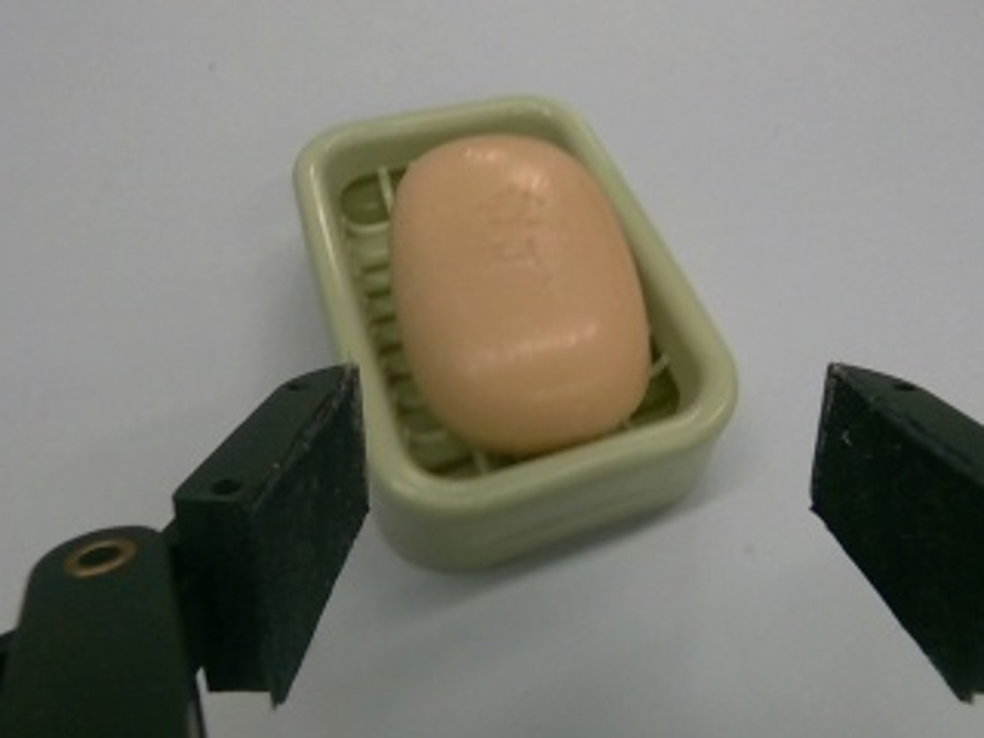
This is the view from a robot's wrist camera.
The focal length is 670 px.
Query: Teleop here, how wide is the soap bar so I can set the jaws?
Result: 5.5 centimetres.
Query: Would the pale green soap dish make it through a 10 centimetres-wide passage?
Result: Yes.
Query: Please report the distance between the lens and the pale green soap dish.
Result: 12.8 centimetres.
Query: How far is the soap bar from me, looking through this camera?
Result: 14.3 centimetres.
